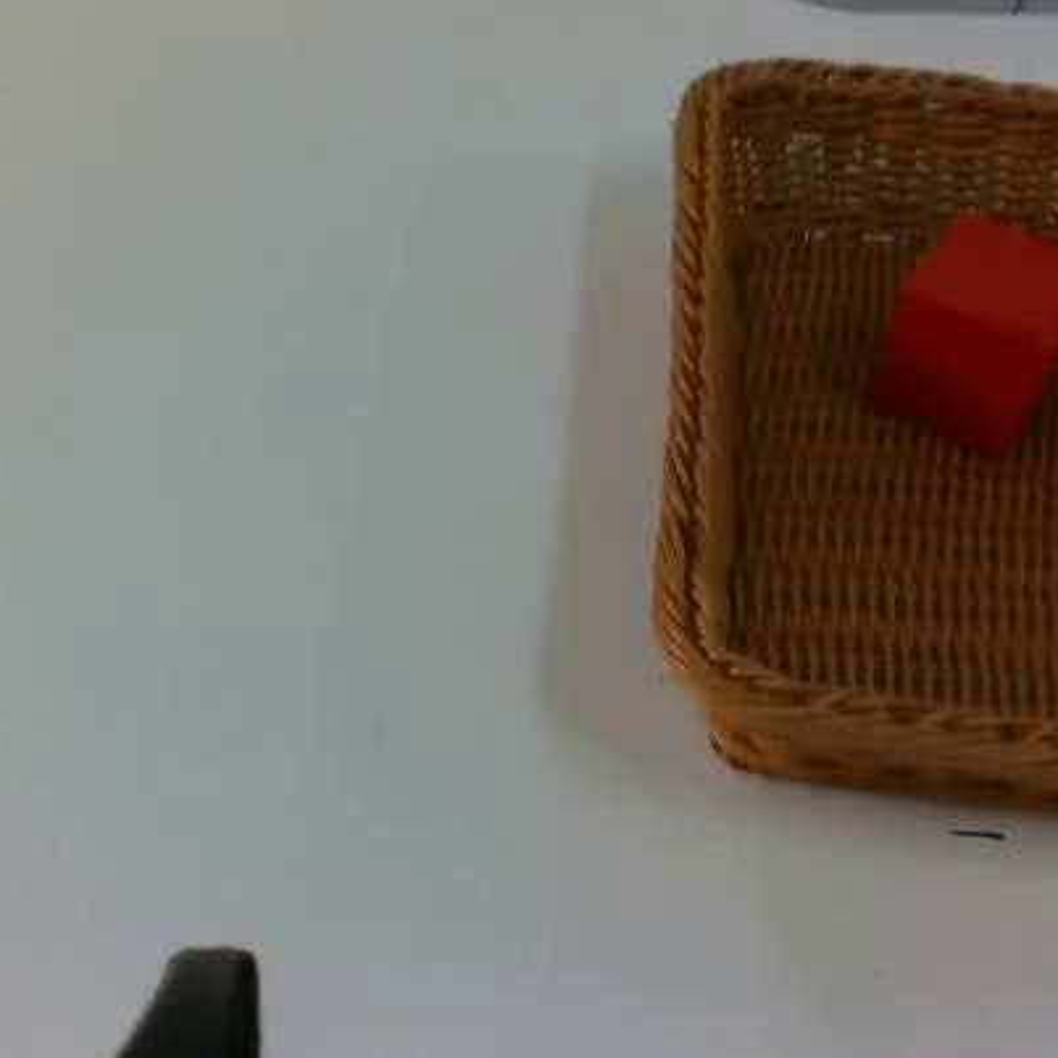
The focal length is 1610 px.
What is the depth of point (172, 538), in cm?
52.4
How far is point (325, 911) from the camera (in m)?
0.438
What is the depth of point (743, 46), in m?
0.696
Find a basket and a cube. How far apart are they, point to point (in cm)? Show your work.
Basket: at (680, 506), depth ≈ 44.4 cm
Cube: at (982, 330), depth ≈ 48.8 cm
Gap across the image ≈ 11.5 cm
Depth gap = 48.8 - 44.4 = 4.4 cm
Total distance = sqrt(gap across the image^2 + depth gap^2) = sqrt(11.5^2 + 4.4^2) = 12.3 cm
